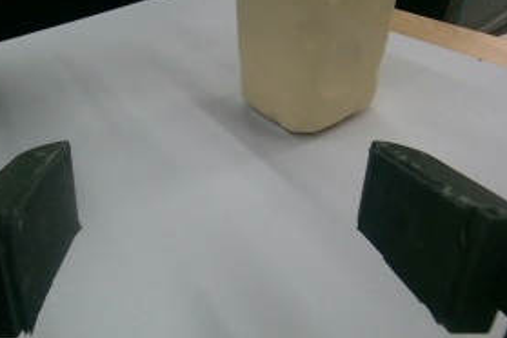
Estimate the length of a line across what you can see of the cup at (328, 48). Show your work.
True size: about 9.7 cm
Endpoints: (238, 48), (384, 48)
Apparent size = 384 - 238 = 146 px
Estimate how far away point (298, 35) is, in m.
0.234
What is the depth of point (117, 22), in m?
0.506
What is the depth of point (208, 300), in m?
0.197
